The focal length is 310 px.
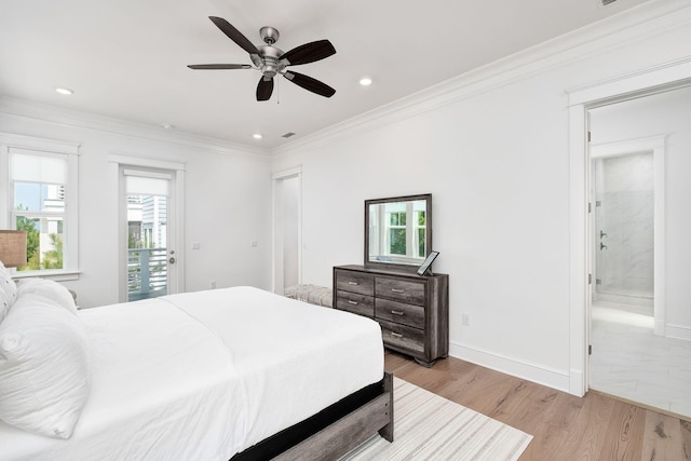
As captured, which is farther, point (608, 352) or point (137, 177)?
point (137, 177)

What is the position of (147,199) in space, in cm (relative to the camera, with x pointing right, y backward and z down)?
(-292, -450, -46)

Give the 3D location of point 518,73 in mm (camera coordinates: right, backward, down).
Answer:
(1532, -2697, -1384)

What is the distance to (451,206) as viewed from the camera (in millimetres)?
3172

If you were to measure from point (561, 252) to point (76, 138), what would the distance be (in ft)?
18.0

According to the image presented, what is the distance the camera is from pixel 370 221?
390 centimetres

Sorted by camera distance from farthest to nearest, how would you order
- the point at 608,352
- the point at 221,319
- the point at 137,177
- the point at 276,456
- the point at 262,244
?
the point at 262,244, the point at 137,177, the point at 608,352, the point at 221,319, the point at 276,456

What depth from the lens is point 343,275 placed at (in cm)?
368

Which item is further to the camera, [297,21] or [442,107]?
[442,107]

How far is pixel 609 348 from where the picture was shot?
3264 millimetres

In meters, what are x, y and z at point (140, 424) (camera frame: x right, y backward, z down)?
(-0.71, -1.06, 0.68)

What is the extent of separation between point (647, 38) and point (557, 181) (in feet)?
3.53

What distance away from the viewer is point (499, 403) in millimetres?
2297

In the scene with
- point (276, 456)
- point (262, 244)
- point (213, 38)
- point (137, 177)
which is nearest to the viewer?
point (276, 456)

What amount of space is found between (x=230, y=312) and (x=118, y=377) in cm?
94

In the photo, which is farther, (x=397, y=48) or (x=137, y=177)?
(x=137, y=177)

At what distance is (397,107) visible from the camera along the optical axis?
361cm

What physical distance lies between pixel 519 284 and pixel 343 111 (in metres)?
2.80

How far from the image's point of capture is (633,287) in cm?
481

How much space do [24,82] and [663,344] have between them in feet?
23.6

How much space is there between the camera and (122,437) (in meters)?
1.03

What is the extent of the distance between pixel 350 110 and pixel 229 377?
339 centimetres

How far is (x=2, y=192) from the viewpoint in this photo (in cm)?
341
